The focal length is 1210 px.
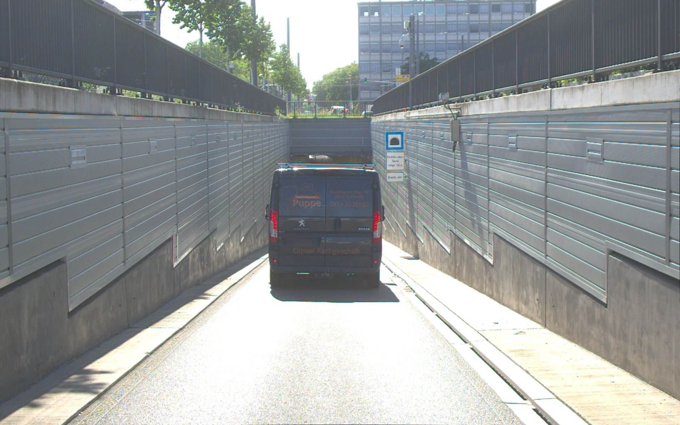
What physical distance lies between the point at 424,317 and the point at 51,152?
780 cm

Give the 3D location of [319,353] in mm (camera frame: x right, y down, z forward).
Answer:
(-185, 1486, 12510)

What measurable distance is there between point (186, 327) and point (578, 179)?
5104 millimetres

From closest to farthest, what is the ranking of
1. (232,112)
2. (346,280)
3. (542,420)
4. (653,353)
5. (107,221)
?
(542,420)
(653,353)
(107,221)
(346,280)
(232,112)

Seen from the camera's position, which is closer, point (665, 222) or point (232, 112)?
point (665, 222)

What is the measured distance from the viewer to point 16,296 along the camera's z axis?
8988 mm

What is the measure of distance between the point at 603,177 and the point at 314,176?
9.98 metres

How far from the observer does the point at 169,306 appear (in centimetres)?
1674

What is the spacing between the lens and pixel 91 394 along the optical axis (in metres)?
9.36

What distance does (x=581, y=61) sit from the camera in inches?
534

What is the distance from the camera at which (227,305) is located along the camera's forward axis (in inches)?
716

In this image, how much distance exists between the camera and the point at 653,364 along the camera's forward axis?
9671 millimetres

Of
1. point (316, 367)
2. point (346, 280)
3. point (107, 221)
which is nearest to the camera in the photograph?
point (316, 367)

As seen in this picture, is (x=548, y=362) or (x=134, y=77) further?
(x=134, y=77)

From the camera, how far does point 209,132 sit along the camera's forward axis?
22.1m

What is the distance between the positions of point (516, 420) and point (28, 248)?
153 inches

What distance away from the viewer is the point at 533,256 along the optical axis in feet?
51.5

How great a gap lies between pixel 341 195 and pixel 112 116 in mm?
8312

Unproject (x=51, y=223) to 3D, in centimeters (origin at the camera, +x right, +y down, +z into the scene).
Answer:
(-236, 13, 1001)

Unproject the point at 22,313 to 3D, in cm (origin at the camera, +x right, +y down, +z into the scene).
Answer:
(-235, 78, 905)

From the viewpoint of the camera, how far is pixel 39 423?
802cm

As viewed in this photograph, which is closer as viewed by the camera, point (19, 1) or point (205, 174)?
point (19, 1)

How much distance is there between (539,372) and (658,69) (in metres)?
2.85
